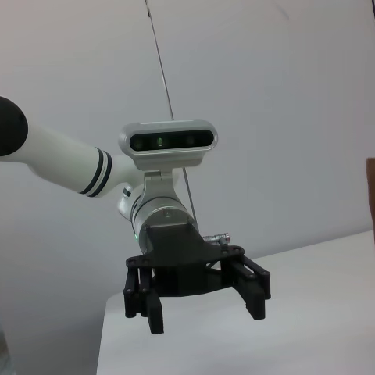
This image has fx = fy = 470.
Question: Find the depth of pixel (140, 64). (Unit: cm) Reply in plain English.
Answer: Pixel (140, 64) lies at roughly 84.2 cm from the camera.

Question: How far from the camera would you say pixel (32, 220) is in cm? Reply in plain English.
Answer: The camera is separated from pixel (32, 220) by 84.4 cm.

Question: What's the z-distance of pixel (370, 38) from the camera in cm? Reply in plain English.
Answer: The range from the camera to pixel (370, 38) is 90.2 cm.

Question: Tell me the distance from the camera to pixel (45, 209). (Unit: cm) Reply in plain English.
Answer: The camera sees pixel (45, 209) at a depth of 84.5 cm.

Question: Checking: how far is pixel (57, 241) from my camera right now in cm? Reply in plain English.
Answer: The distance between the camera and pixel (57, 241) comes out to 85.4 cm.

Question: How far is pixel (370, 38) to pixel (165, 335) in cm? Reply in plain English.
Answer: A string stretched from pixel (370, 38) to pixel (165, 335) would measure 65.8 cm.

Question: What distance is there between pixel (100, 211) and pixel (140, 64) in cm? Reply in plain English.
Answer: The segment joining pixel (100, 211) and pixel (140, 64) has a length of 27.4 cm.

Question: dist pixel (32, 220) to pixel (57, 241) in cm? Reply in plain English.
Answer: Pixel (57, 241) lies at a distance from pixel (32, 220) of about 5.9 cm.

